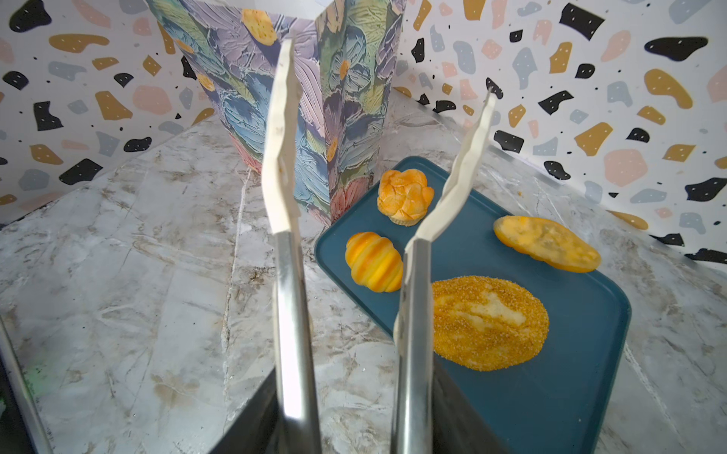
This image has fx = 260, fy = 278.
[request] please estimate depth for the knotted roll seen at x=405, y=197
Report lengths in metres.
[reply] 0.371 metres
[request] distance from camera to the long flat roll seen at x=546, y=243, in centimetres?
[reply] 35.5 centimetres
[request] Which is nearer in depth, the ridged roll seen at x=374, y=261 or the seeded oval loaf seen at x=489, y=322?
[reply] The seeded oval loaf
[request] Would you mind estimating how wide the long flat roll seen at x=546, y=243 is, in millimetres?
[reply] 59 millimetres
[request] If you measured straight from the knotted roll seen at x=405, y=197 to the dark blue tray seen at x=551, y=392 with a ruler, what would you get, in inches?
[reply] 11.1 inches
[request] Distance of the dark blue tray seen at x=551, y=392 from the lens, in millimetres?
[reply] 298 millimetres
